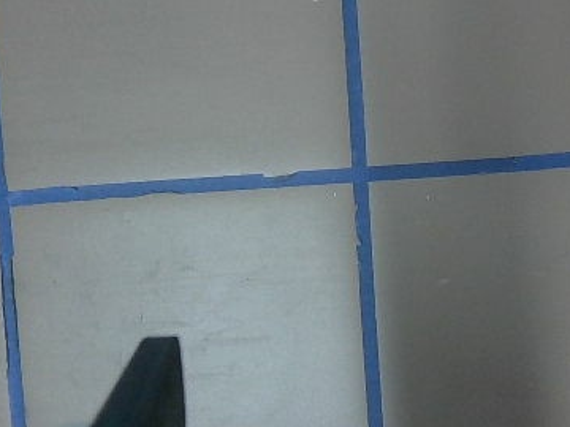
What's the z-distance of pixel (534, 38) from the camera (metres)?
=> 0.46 m.
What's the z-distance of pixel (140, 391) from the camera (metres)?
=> 0.13 m.
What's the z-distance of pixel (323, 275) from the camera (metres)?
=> 0.49 m.
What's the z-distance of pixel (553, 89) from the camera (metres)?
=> 0.46 m.
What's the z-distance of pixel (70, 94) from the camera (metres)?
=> 0.49 m.
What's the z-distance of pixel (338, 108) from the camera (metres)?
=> 0.47 m.
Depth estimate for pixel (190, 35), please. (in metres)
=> 0.48 m.
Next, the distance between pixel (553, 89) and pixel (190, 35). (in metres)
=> 0.24 m.
